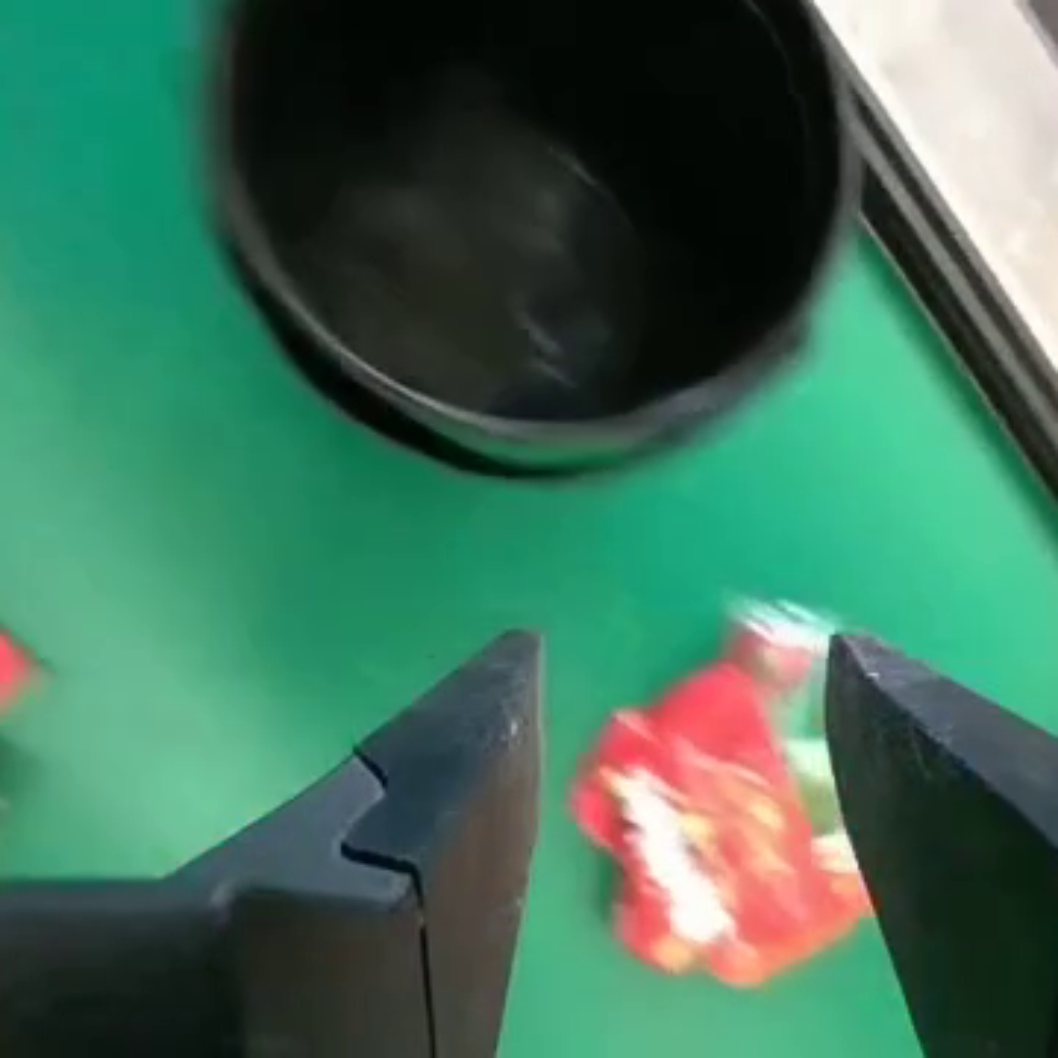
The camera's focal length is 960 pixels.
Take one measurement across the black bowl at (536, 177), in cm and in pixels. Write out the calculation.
Physical span ≈ 13.6 cm
Opposite edges: (227, 236), (839, 236)
Apparent span = 839 - 227 = 612 px
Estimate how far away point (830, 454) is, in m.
0.351
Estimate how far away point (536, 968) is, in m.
0.307
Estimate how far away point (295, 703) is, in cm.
29.3
